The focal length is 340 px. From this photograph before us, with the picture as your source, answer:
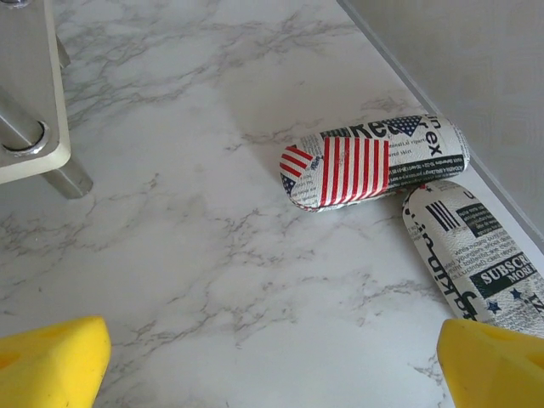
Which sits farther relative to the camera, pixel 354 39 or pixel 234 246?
pixel 354 39

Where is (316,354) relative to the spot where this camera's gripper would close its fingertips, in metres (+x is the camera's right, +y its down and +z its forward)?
(0.030, 0.066, 0.137)

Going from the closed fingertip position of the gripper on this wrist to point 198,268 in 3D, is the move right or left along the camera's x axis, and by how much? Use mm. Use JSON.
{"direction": "left", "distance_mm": 56}

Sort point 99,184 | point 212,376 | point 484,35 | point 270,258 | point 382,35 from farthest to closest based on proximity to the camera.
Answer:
point 382,35 > point 484,35 > point 99,184 > point 270,258 > point 212,376

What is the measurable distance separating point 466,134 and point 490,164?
0.041 meters

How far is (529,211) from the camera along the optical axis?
31.8 centimetres

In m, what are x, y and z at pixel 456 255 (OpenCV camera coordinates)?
(0.125, 0.033, 0.226)

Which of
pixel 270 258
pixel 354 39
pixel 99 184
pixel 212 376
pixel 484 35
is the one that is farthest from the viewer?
pixel 354 39

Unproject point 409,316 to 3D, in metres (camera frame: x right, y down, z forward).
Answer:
(0.101, 0.080, 0.244)

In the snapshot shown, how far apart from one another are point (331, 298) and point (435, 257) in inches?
3.15

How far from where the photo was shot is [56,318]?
234mm

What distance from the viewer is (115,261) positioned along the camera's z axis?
0.254 metres

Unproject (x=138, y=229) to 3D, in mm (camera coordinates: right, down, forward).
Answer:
(-106, 18, 266)

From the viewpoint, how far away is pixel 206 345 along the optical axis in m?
0.230

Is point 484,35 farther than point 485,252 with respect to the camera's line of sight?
Yes

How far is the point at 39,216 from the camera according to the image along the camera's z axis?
10.53 inches

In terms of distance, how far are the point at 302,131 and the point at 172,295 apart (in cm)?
18.4

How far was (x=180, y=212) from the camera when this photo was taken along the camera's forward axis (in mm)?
274

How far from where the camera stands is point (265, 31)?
37.8 centimetres

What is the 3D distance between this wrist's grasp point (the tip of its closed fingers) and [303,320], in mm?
155

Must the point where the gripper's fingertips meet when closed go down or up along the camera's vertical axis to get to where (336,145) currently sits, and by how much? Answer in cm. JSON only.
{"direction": "up", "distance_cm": 8.4}

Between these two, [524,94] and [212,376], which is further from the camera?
[524,94]

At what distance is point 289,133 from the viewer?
315 mm

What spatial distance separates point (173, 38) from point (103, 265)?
258mm

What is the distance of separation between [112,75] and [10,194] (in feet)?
0.491

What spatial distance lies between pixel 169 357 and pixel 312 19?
0.381 meters

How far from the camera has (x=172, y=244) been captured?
0.857 feet
